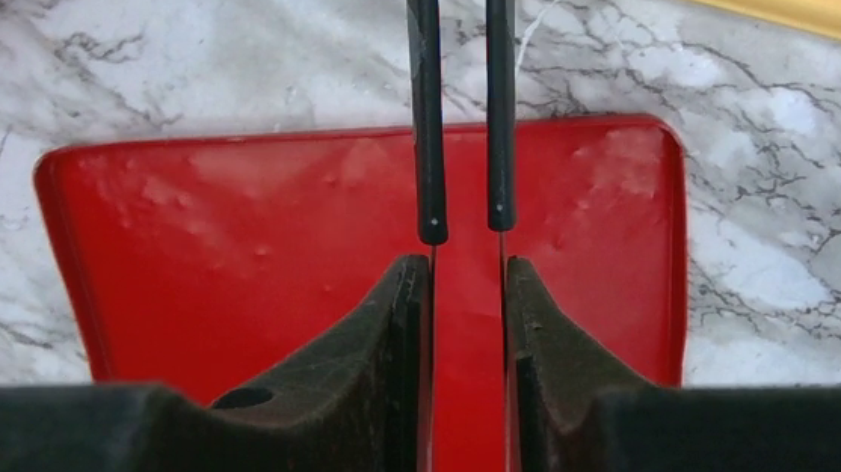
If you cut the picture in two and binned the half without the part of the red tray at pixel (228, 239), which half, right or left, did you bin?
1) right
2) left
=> 1) right
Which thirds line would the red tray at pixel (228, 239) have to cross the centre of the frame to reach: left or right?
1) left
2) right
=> 2) right
